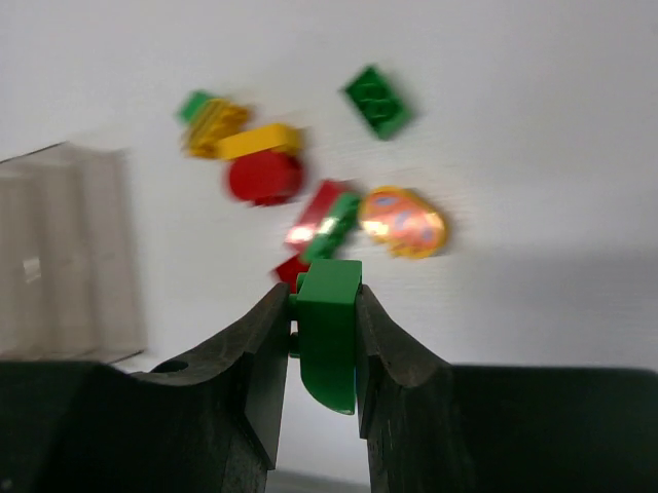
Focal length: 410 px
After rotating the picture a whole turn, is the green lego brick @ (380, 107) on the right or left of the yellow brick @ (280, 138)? right
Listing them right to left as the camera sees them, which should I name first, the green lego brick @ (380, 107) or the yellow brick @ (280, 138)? the green lego brick
